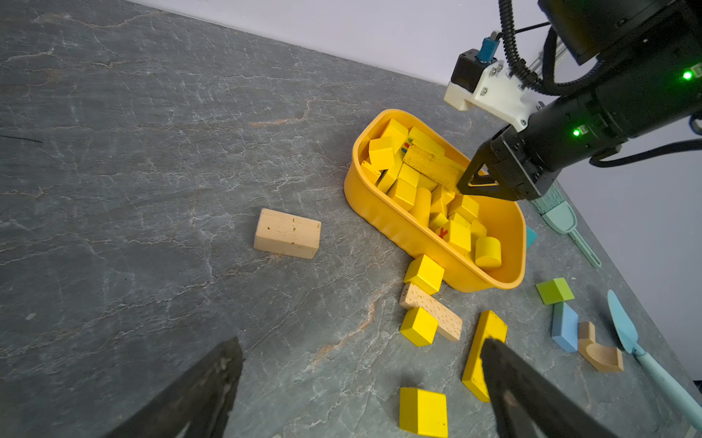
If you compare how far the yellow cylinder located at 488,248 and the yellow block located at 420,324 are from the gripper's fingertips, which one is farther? The yellow cylinder
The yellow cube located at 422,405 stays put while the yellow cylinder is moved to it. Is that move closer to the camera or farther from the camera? Closer
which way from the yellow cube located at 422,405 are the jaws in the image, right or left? Left
